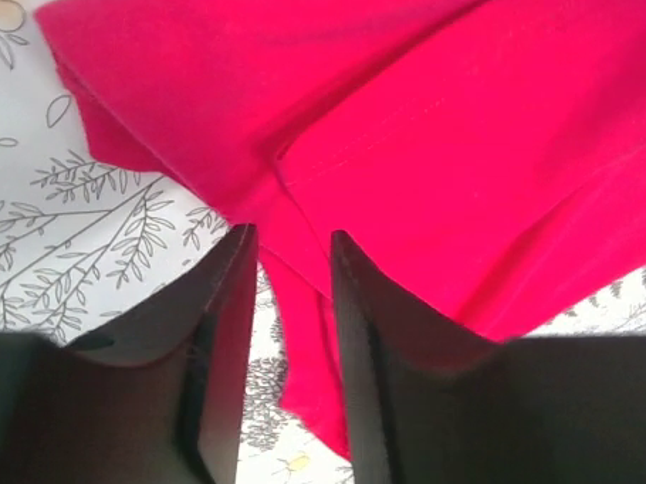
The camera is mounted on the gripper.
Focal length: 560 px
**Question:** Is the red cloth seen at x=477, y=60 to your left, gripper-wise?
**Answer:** No.

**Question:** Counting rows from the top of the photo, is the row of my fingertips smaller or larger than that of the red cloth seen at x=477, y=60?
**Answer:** The row number is larger for the fingertips.

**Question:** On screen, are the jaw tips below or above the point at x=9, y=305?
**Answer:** In the image, the jaw tips are above the point at x=9, y=305.

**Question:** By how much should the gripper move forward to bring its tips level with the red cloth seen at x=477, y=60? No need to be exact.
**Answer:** Estimated 0.06 metres.

